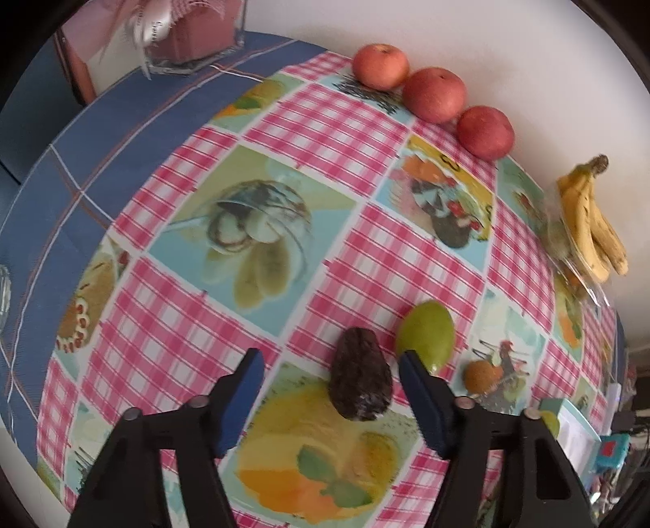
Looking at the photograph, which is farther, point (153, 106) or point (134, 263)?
point (153, 106)

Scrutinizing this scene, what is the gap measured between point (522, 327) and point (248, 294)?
0.806ft

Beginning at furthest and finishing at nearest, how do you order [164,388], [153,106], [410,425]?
[153,106] > [410,425] > [164,388]

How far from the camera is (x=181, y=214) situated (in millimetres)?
155

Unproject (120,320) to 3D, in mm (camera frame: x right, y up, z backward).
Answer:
(-145, -24, -128)

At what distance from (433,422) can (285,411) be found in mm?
96

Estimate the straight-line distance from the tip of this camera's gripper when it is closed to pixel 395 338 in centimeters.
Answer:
4.6

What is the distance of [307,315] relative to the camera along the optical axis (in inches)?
6.16

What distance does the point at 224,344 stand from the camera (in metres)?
0.141

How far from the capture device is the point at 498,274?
0.637 feet

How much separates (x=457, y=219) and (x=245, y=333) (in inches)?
7.75

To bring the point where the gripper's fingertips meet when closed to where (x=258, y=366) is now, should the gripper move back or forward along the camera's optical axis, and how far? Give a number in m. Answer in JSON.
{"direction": "back", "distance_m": 0.033}

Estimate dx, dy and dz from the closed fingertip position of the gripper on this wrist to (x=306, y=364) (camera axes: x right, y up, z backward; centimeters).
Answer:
(-1.4, -1.4, -1.8)

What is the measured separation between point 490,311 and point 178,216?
263mm

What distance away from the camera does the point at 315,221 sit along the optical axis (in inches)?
6.78

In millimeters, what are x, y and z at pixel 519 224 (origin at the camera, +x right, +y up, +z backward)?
(228, 73, -229)

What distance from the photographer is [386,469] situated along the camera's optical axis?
0.139 m

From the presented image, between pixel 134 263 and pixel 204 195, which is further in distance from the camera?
pixel 204 195

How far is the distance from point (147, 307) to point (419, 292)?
19.3 centimetres

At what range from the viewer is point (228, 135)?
0.584 feet

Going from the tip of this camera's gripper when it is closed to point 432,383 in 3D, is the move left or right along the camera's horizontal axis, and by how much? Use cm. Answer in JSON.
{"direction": "right", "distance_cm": 4.0}

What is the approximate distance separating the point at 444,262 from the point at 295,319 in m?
0.124

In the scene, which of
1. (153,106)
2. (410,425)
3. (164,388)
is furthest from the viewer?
(153,106)

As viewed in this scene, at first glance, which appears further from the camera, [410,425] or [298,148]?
[298,148]

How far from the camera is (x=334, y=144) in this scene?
19.2 centimetres

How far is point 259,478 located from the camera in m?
0.122

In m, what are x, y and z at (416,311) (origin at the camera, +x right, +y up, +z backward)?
(0.054, -0.016, -0.148)
